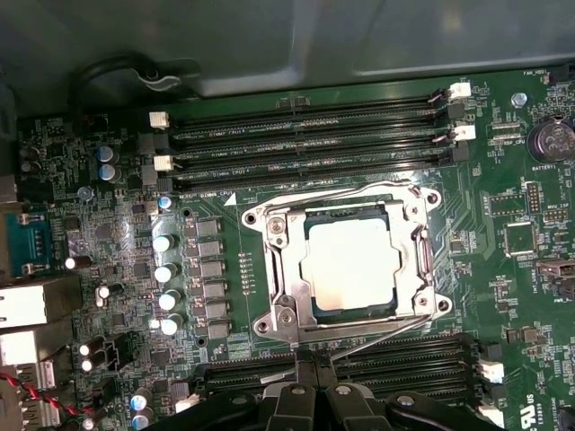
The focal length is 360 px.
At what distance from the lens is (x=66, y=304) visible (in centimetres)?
16.7

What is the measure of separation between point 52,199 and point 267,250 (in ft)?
0.37

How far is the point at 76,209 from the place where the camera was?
179 millimetres

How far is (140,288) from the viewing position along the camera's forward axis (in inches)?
7.10

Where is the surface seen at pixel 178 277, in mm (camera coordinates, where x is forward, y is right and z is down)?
(181, -55, 29)

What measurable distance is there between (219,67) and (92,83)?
55 millimetres

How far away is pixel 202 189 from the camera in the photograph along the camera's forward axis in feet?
0.59

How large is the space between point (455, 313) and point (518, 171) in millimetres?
82

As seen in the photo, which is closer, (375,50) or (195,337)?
(375,50)

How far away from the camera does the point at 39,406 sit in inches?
6.47

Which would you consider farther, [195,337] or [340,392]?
[195,337]

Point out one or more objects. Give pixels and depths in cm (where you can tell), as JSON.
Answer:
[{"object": "thin wire locking lever", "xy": [379, 339]}, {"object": "green motherboard", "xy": [116, 233], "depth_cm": 18.0}, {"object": "cpu cover", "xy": [284, 269], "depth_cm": 17.7}]

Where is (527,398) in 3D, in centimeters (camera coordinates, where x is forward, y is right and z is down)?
(18.6, 12.8, 9.4)

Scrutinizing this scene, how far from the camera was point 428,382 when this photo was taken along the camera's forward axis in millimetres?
180

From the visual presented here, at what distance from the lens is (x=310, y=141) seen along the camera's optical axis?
18.1 cm

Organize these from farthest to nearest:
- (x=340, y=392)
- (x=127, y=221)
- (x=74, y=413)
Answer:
(x=127, y=221), (x=74, y=413), (x=340, y=392)

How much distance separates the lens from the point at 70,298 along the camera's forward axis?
17.0cm

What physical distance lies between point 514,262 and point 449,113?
8.7 cm
